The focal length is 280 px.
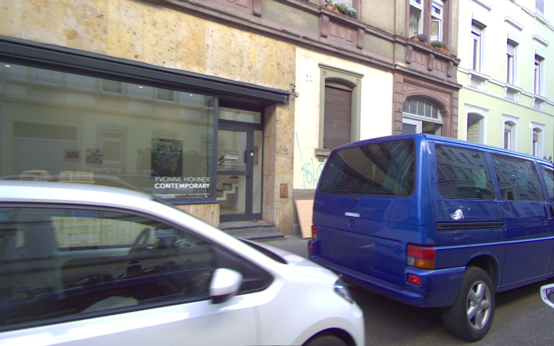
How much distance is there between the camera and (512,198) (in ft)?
10.4

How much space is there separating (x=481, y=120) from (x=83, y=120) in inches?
552

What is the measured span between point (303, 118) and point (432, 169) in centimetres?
435

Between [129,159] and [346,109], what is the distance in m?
7.18

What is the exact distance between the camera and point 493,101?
11361 mm

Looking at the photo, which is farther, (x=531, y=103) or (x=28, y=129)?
(x=531, y=103)

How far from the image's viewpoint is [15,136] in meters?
8.05

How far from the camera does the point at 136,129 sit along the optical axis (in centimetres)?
959

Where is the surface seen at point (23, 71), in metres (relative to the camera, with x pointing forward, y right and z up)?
(4.65, -4.18, 1.63)

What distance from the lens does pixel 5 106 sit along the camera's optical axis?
26.1 feet

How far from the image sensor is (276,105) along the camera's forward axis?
633cm

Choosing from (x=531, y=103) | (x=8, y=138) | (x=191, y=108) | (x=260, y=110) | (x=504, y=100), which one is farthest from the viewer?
(x=531, y=103)

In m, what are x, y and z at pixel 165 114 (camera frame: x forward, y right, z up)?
(10.04, -4.02, 2.05)

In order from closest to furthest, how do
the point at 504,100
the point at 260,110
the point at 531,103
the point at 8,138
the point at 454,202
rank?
1. the point at 454,202
2. the point at 260,110
3. the point at 8,138
4. the point at 504,100
5. the point at 531,103

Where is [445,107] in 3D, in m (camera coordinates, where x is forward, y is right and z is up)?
(9.64, 5.65, 2.22)

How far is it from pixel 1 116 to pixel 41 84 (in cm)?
131

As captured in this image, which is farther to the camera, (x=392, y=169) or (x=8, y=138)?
(x=8, y=138)

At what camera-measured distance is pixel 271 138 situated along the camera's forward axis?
639 cm

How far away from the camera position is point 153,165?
9806 millimetres

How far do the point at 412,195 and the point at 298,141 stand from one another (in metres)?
4.28

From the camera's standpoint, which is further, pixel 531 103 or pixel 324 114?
pixel 531 103

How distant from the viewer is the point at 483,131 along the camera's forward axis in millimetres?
10949

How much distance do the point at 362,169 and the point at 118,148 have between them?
28.8ft
